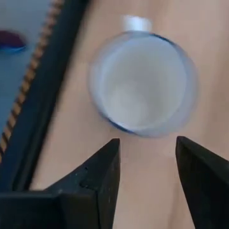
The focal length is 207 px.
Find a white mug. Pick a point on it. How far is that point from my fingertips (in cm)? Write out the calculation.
Where the fingertips would meet: at (148, 149), depth ≈ 10.9 cm
White mug: at (143, 84), depth ≈ 17.4 cm
Forward = object depth − fingertip depth = 17.4 − 10.9 = 6.5 cm
Right of the fingertips ≈ 0.2 cm
Down from the fingertips ≈ -4.4 cm
Total distance = √(forward² + right² + down²) = √(6.5² + 0.2² + (-4.4)²) = 7.9 cm
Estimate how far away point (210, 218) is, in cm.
7.0
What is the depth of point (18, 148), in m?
0.253
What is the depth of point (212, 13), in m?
0.301
